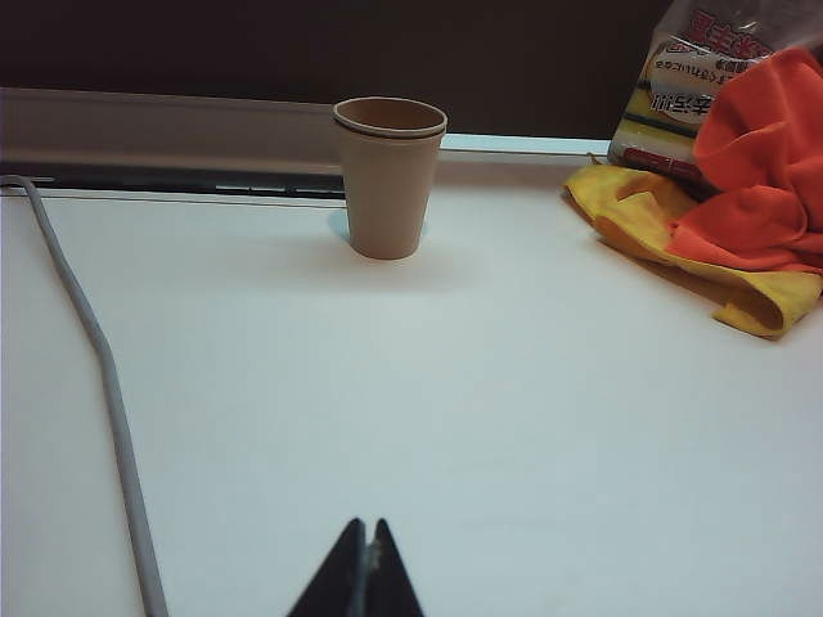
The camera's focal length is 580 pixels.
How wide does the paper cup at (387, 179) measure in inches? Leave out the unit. 2.5
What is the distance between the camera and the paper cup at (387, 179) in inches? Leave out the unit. 15.4
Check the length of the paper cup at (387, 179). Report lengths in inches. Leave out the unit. 4.5
